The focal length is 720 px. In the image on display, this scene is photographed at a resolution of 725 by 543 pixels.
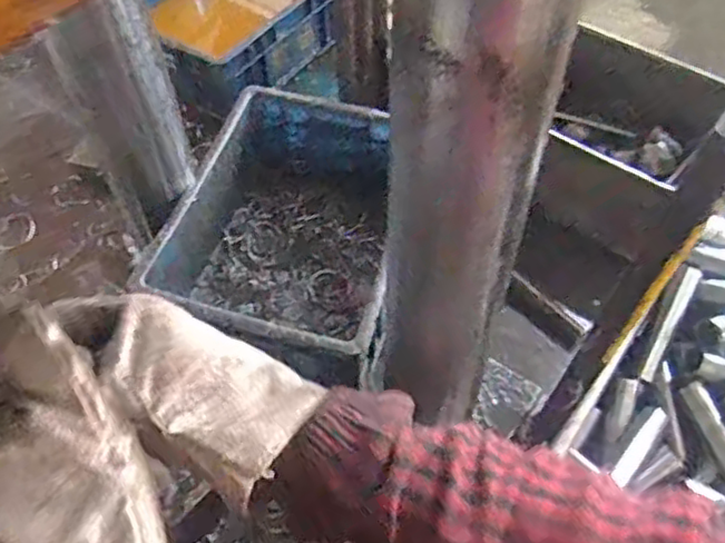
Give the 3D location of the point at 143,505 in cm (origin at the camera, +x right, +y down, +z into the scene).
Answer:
(-8.9, 9.6, 29.2)

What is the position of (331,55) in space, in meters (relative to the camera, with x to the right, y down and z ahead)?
(-0.057, -0.395, 1.306)

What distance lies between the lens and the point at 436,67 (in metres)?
0.384

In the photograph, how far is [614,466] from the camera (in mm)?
1132

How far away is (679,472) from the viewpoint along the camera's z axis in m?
1.109

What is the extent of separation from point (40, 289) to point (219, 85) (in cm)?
56.6

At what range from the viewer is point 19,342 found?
0.950 feet

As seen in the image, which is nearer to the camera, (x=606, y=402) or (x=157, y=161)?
(x=157, y=161)

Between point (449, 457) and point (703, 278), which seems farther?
point (703, 278)

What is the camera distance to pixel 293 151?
994mm

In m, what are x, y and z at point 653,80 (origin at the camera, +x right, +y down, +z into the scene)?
(0.450, -0.296, 1.108)

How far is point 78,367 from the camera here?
29.5 centimetres

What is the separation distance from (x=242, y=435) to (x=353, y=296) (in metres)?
0.555

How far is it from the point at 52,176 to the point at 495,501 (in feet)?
3.415

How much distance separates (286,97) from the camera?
0.973 meters

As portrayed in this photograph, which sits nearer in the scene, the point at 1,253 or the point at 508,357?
the point at 508,357

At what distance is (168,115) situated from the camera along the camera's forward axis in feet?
2.569

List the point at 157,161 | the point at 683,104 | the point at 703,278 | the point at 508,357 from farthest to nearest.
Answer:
the point at 703,278
the point at 683,104
the point at 508,357
the point at 157,161

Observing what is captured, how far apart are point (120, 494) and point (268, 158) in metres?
0.749

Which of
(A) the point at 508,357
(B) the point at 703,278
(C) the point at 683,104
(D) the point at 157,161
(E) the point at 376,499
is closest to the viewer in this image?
(E) the point at 376,499

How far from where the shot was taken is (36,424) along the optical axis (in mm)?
287

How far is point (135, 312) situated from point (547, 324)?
2.237 ft

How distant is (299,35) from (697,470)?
3.174 ft
